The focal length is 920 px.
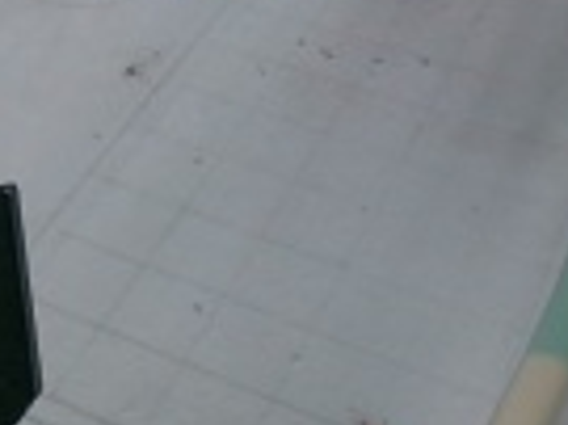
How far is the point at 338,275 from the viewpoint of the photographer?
230mm

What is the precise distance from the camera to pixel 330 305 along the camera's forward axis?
22.5 centimetres

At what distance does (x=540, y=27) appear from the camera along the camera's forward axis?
10.99 inches

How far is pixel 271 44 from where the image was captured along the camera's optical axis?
0.935 feet

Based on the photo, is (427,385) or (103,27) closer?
(427,385)

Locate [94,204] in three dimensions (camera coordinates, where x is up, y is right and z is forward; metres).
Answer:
(0.002, -0.050, 0.252)

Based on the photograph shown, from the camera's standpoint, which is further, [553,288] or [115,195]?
[115,195]

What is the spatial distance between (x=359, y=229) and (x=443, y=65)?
66 millimetres

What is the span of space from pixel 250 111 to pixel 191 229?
44 mm

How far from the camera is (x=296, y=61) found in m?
0.279

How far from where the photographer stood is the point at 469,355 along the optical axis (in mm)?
213

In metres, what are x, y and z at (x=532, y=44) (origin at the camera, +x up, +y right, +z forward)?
(0.052, 0.077, 0.275)

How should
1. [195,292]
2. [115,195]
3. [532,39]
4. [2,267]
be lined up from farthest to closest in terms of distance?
[532,39] > [115,195] > [195,292] > [2,267]

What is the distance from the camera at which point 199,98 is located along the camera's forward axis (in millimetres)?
273

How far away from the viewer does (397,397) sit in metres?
0.208

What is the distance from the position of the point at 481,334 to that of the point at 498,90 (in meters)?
0.082

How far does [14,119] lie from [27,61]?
0.084ft

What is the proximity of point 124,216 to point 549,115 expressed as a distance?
0.122 meters

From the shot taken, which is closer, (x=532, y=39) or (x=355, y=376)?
(x=355, y=376)

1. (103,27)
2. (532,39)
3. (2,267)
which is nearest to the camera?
(2,267)

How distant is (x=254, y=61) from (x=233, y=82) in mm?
10

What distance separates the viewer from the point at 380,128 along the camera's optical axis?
259mm

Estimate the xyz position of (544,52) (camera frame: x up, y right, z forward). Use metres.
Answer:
(0.049, 0.080, 0.272)
